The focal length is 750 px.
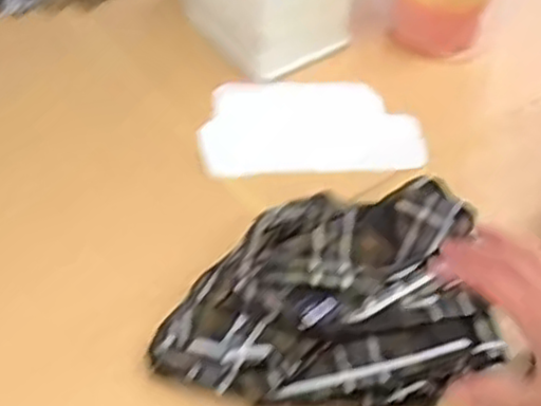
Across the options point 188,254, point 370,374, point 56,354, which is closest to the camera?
point 370,374

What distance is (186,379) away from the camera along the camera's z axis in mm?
592

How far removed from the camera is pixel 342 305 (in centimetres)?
63.2

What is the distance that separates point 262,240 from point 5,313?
0.799 feet

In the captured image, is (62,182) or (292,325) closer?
(292,325)

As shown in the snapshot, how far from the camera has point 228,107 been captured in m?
0.82

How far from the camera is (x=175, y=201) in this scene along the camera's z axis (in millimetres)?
764

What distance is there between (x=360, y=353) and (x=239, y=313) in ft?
0.34

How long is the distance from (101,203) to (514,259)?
44.4cm

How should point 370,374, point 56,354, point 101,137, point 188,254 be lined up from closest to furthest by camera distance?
point 370,374 < point 56,354 < point 188,254 < point 101,137

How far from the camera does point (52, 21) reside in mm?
927

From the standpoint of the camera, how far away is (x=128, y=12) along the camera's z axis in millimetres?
940

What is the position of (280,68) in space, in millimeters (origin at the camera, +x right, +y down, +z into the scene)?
(12, -155, 858)

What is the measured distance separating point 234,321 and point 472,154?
0.38 meters

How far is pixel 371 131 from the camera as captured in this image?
792mm

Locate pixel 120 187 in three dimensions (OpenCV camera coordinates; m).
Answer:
(-0.153, -0.016, 0.780)

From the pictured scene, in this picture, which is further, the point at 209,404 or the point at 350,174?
the point at 350,174

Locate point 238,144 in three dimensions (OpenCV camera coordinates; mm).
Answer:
(-34, -62, 794)

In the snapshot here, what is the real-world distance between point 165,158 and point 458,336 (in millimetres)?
362

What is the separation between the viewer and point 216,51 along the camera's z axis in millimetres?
903

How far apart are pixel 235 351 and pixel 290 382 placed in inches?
1.93

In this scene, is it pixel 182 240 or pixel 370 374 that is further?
pixel 182 240

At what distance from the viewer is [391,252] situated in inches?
25.73
